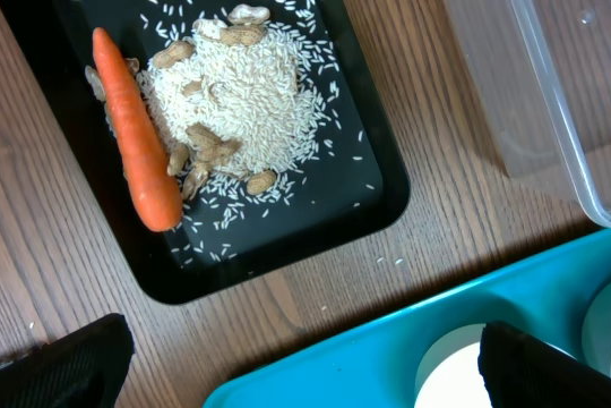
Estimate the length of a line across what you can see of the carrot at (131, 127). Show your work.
Real size ≈ 13.5 cm
Edge pixels: (96, 28), (167, 228)
Size in pixels = sqrt((167 - 96)^2 + (228 - 28)^2) = 212 px
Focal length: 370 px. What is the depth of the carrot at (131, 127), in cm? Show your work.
Depth = focal length * real size / size in pixels = 370 * 13.5 / 212 = 23.6 cm
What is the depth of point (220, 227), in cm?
27.1
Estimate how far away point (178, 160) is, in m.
0.248
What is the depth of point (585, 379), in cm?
6.4
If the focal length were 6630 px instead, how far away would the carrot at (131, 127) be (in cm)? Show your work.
Depth = focal length * real size / size in pixels = 6630 * 13.5 / 212 = 422.2 cm
